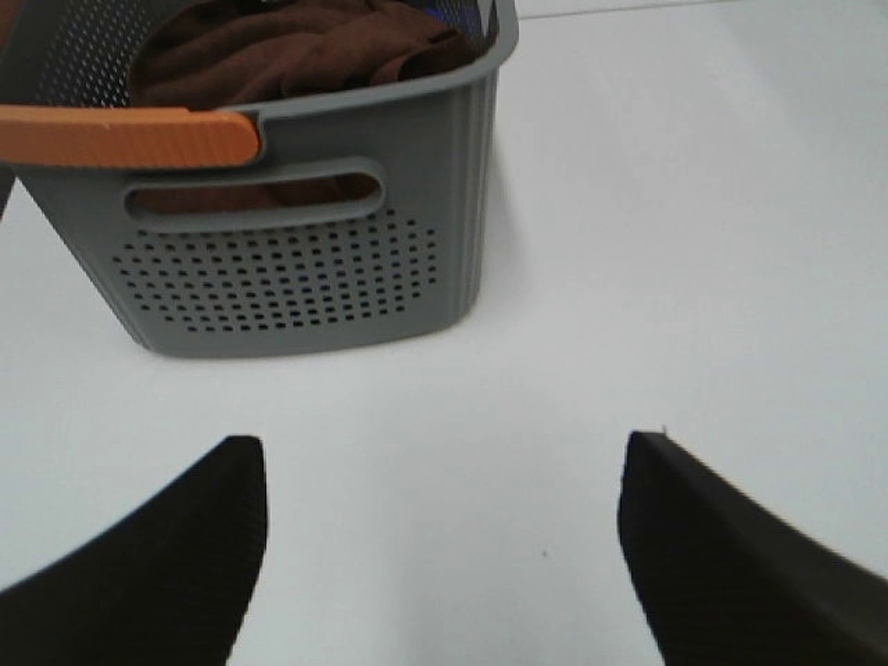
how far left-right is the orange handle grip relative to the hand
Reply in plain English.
Estimate: 12.6 cm to the left.
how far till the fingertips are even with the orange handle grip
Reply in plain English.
It's 19.0 cm.
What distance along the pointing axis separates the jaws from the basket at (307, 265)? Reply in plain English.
25.1 cm in the pointing direction.
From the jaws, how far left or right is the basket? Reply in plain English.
About 6.9 cm to the left, I think.
